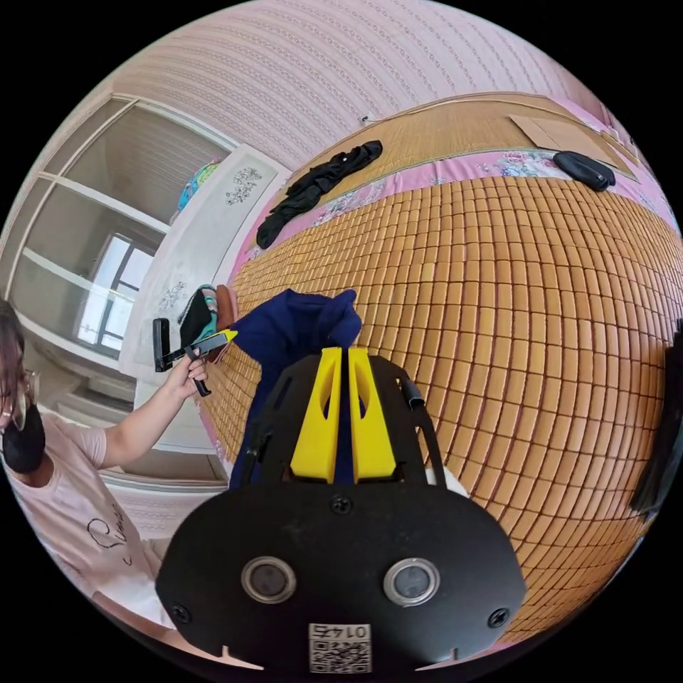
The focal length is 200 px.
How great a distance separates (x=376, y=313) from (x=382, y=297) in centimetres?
3.2

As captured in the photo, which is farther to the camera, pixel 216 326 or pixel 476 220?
pixel 216 326

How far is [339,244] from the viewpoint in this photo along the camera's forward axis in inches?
20.70

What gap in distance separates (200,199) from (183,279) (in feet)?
2.068

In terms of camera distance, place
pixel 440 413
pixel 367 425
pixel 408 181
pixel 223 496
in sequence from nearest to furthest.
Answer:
pixel 223 496 → pixel 367 425 → pixel 440 413 → pixel 408 181

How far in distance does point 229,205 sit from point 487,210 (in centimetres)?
164.3

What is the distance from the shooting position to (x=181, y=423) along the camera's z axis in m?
1.263

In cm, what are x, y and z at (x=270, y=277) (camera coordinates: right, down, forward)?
(-28.1, -29.2, 76.1)

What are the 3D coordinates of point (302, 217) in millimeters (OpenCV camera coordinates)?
(-170, -595, 788)

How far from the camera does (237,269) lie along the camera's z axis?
3.944ft

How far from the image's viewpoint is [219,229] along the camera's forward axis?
45.25 inches

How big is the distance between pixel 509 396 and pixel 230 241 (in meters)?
1.671

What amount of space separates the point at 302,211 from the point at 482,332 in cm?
89.9

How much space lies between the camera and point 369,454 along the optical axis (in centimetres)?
6.3

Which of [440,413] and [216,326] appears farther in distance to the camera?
[216,326]

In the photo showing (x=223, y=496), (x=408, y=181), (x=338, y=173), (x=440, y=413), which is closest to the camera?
(x=223, y=496)

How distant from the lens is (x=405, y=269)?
35.1 centimetres

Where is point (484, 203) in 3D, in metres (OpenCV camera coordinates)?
(0.287, -0.286, 0.267)

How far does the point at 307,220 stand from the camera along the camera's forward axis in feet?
2.402

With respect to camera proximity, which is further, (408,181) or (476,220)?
(408,181)

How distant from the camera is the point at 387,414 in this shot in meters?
0.076

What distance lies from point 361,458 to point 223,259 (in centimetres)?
158.2

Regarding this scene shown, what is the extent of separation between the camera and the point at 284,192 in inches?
46.58
